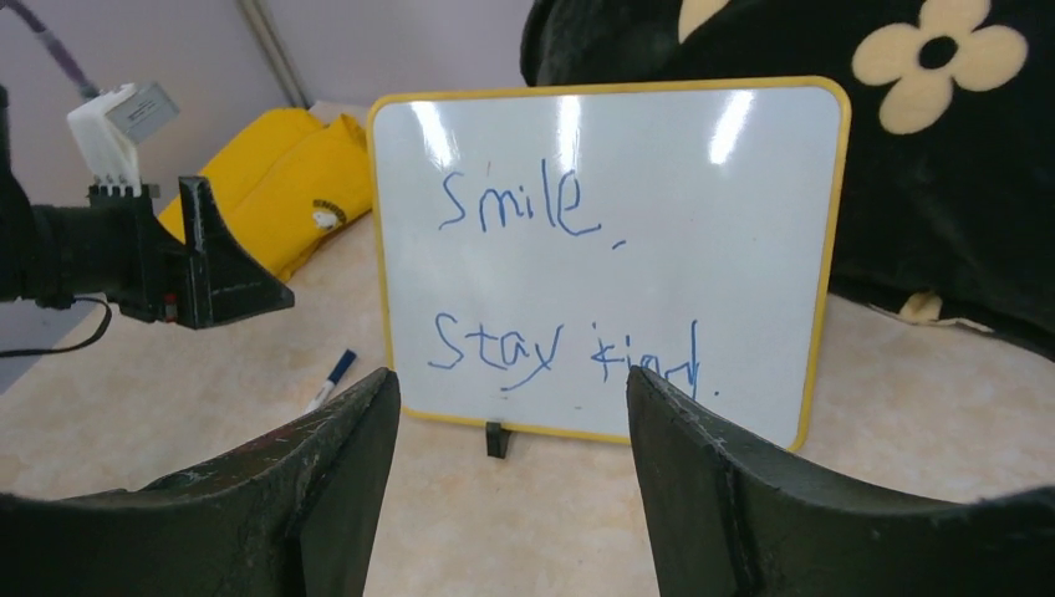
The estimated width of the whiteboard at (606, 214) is 34.6 cm.
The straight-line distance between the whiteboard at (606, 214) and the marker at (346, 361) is 32.4 cm.
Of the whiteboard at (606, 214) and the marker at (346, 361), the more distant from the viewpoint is the marker.
